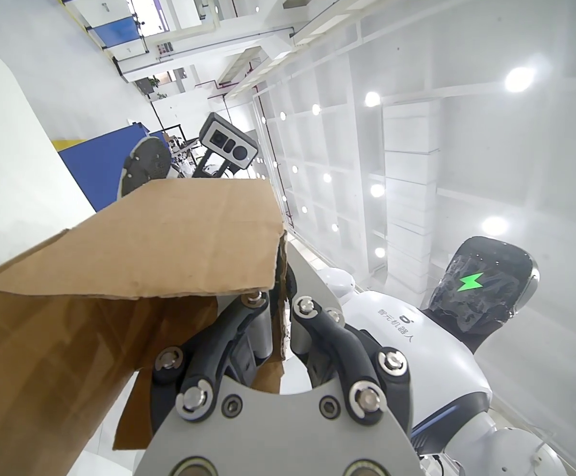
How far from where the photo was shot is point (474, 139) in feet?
11.24

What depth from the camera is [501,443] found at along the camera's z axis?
29.0 cm

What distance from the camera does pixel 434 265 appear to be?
4.78 meters

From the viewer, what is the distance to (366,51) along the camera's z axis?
14.023ft

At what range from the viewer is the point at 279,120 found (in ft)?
23.95

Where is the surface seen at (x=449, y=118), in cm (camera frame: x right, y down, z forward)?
(252.9, -187.2, 361.2)

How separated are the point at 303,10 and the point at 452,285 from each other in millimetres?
6648

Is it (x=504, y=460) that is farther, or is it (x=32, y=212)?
(x=32, y=212)

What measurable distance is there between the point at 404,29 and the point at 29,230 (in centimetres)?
517.0

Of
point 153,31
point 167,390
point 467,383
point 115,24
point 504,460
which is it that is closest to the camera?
point 167,390

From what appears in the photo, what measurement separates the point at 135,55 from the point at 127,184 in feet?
24.31

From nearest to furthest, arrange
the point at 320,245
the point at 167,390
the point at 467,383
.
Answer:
the point at 167,390
the point at 467,383
the point at 320,245

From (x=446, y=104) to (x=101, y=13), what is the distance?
239.53 inches

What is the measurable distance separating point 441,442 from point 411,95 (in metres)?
4.81

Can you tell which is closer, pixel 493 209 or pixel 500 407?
pixel 493 209

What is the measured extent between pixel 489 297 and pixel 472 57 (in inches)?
165.31

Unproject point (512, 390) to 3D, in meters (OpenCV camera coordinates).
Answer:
(4.301, 2.894, 4.011)

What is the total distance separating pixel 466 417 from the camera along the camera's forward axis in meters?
0.34

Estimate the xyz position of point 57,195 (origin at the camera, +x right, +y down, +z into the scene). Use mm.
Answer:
(-500, -94, 459)

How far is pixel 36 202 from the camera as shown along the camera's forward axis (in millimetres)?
385

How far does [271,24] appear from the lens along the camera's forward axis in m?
5.08

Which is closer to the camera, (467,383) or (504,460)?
(504,460)

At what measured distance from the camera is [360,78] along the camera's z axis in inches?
179.84
